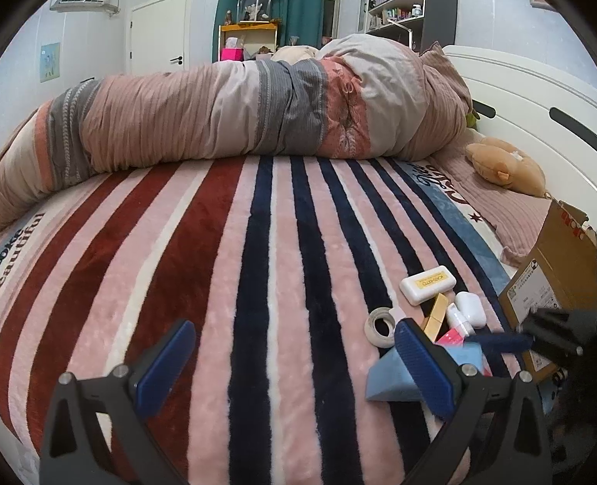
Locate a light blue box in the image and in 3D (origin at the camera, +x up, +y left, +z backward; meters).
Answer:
(396, 379), at (-0.088, -0.064, -0.126)

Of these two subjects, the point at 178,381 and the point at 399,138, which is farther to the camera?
the point at 399,138

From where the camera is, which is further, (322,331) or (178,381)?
(322,331)

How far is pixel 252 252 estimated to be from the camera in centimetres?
29.0

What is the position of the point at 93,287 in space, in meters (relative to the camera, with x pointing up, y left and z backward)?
(-0.053, 0.257, -0.210)

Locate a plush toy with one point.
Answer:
(505, 165)

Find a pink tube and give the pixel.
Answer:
(450, 337)

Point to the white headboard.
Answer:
(528, 105)

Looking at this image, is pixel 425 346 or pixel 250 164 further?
pixel 250 164

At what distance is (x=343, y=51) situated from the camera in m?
0.455

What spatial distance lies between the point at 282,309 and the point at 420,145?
1.931 ft

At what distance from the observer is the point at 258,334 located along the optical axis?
20.6 centimetres

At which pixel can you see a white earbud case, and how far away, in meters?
(470, 307), 0.227 meters

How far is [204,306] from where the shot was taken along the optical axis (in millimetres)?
222

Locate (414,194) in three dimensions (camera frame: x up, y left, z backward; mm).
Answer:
(105, -251, -466)

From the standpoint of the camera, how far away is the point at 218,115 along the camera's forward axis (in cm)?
41.6

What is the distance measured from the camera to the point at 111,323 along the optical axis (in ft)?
0.598

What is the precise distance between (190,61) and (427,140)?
290.7 cm

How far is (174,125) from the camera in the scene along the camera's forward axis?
396 mm

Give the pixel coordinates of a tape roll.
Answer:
(380, 326)

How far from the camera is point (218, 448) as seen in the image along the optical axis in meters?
0.121

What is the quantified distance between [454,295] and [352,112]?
0.443 m

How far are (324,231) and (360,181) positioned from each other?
21.1 centimetres
